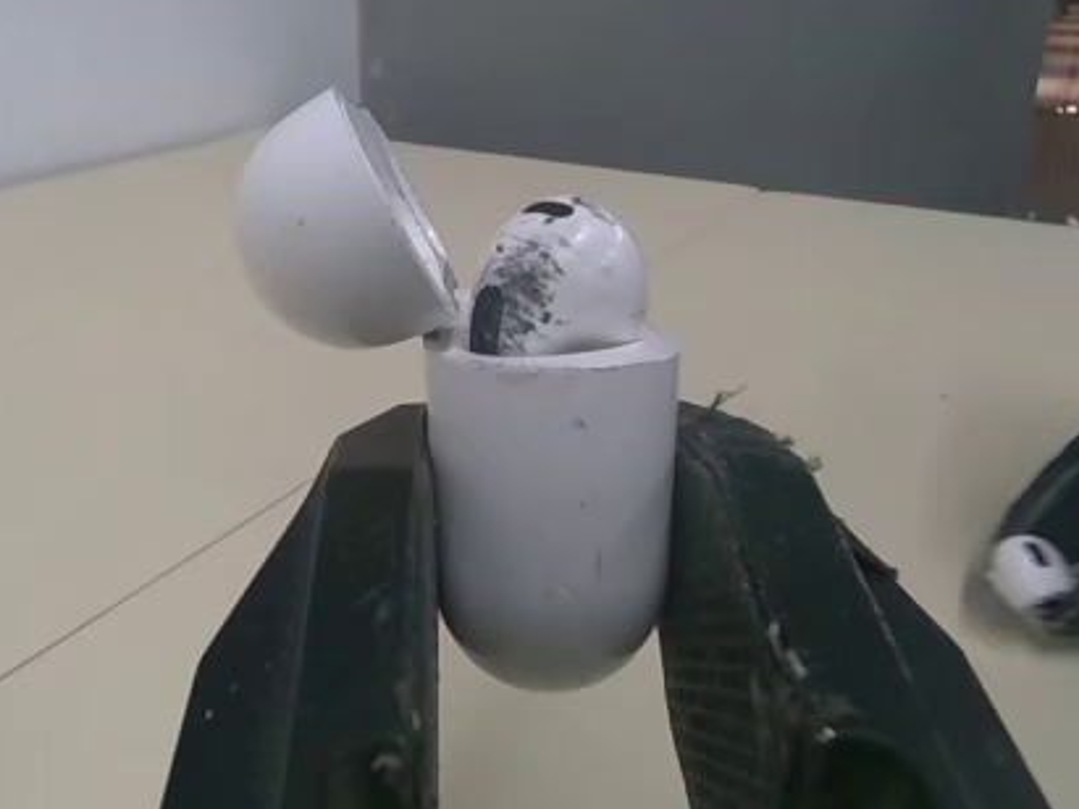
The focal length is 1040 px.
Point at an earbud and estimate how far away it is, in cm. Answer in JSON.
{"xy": [1033, 573], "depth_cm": 22.9}
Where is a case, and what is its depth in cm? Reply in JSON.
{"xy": [555, 510], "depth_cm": 7.5}
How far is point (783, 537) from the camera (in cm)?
6.9
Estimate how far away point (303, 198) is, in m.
0.077
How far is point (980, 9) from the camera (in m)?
0.827
